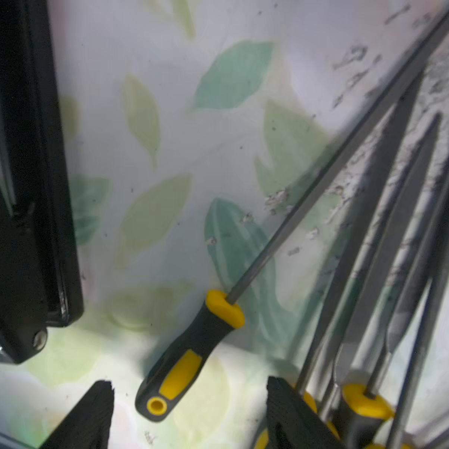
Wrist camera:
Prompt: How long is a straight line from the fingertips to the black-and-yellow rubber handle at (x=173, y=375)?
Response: 0.8 centimetres

